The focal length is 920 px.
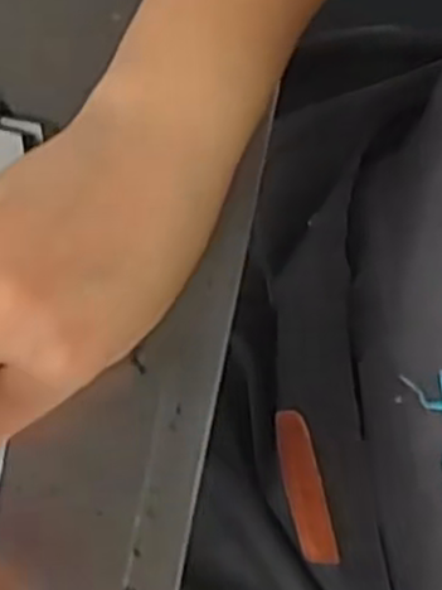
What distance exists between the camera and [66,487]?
323 millimetres

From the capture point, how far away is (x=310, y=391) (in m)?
0.460

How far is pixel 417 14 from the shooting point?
57.2cm

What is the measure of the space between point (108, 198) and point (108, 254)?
16 millimetres

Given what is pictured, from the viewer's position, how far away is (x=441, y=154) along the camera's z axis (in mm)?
281

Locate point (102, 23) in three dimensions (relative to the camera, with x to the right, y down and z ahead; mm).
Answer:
(-46, -107, 353)

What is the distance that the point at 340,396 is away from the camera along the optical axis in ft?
1.460

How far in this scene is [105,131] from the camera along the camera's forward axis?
27.6 cm

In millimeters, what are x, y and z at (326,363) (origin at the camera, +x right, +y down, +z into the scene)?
(49, 31, 455)

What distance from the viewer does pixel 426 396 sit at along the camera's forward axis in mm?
266

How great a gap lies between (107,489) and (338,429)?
151mm

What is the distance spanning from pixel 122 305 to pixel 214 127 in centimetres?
6.1

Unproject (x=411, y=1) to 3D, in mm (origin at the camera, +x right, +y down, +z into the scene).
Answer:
(119, -183, 573)

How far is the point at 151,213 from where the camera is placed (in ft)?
0.890

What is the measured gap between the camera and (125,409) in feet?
1.081

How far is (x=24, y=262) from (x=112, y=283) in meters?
0.026
